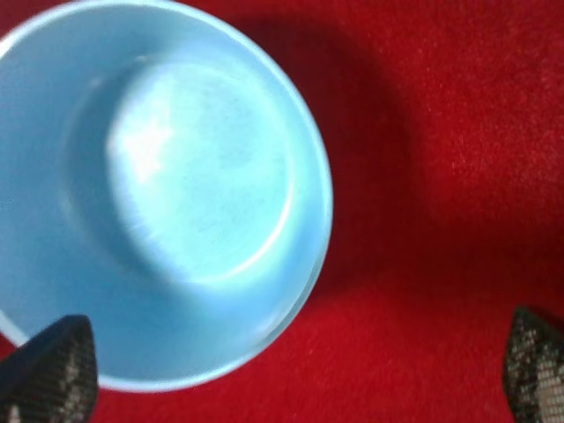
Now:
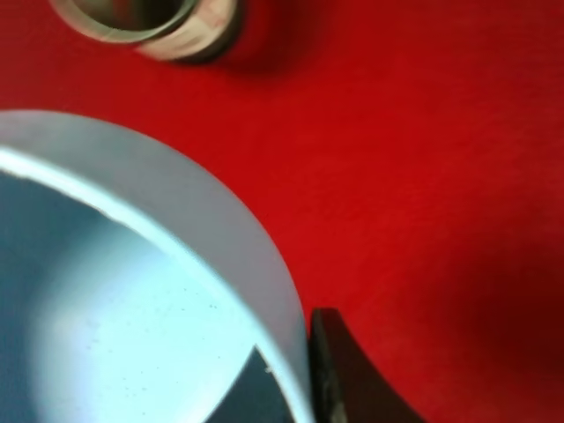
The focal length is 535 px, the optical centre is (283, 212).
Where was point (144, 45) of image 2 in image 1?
out of view
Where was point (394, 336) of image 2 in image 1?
out of view
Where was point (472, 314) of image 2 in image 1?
out of view
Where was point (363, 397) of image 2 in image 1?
on the gripper
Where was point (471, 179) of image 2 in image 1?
out of view
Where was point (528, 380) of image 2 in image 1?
out of view
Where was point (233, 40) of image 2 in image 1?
out of view
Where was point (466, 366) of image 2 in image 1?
out of view
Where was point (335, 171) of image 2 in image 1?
out of view
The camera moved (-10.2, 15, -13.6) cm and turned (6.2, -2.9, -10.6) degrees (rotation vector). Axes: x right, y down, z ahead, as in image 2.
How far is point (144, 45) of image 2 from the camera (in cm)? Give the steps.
In image 1: out of view, so can't triangulate
Estimated depth: about 30.1 cm
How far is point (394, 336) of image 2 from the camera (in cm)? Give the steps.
In image 1: out of view, so can't triangulate
Estimated depth: about 37.6 cm
